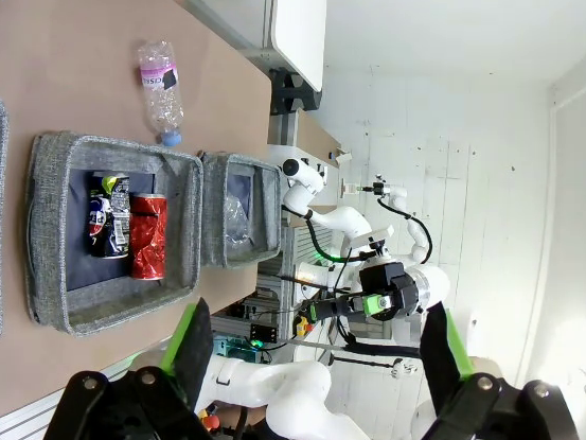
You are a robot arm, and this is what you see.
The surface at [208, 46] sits 702 mm from the camera.
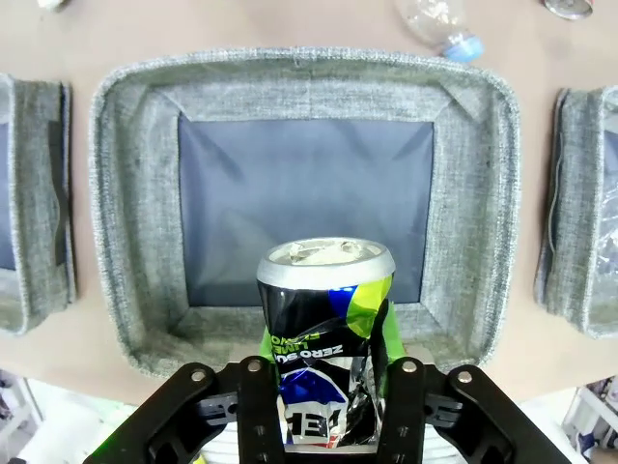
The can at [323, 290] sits 107 mm from the camera.
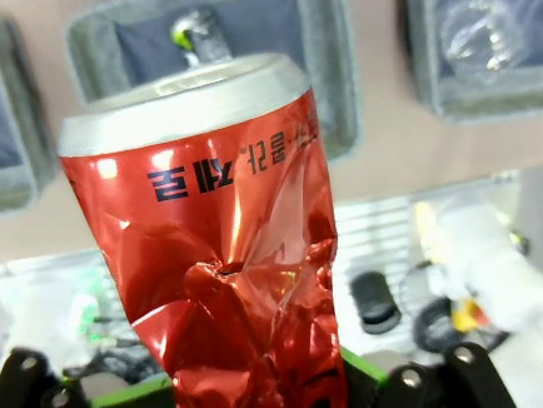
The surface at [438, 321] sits 952 mm from the camera.
